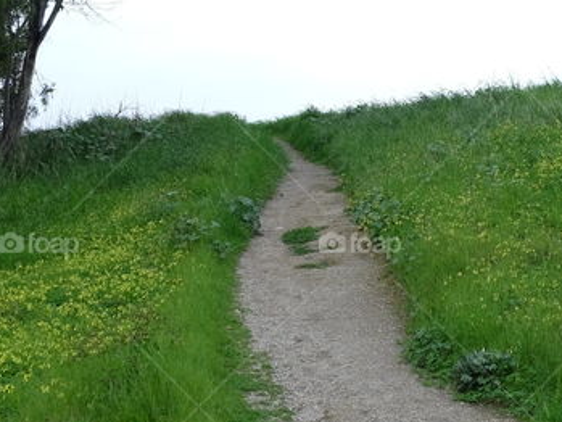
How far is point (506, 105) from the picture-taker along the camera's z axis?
25.3 metres

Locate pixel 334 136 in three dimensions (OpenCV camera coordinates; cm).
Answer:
(164, -229, 3054)

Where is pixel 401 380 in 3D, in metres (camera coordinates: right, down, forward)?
(1.21, 1.70, 9.98)

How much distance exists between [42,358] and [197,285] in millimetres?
3040

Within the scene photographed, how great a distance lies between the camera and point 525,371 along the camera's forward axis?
9364 mm

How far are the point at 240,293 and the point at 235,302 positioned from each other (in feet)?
1.63

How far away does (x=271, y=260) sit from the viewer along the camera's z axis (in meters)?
15.9

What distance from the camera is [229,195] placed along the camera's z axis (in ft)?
64.2

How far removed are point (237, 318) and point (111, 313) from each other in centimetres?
157

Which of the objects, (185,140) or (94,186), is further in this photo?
(185,140)

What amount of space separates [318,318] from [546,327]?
134 inches

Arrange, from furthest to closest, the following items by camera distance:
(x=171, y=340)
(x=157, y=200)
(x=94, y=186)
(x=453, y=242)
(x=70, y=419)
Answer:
(x=94, y=186) > (x=157, y=200) > (x=453, y=242) > (x=171, y=340) > (x=70, y=419)

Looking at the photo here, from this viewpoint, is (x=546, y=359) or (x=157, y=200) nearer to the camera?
(x=546, y=359)

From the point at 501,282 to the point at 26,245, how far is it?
333 inches

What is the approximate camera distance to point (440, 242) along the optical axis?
13635 millimetres

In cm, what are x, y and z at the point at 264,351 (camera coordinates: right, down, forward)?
(-17, 158, 1124)

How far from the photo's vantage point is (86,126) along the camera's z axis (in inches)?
1454

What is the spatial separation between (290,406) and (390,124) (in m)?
19.1

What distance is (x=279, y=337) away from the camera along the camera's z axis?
38.8ft

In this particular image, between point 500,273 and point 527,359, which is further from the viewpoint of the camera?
point 500,273

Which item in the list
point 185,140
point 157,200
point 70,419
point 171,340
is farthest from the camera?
point 185,140

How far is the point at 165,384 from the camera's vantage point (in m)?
8.94

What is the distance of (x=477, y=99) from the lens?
28551 millimetres
